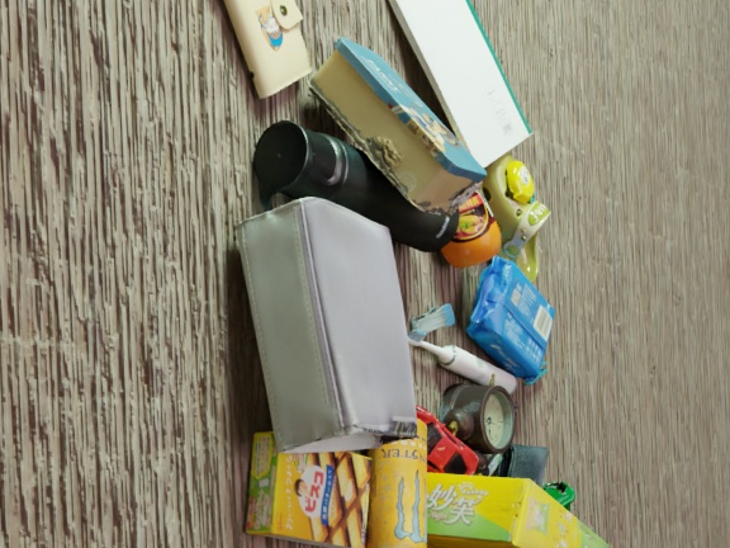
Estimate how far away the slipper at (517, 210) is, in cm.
134.8
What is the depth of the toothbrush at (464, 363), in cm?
126.9
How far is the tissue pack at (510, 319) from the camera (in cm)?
133.6
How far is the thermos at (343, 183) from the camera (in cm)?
108.3
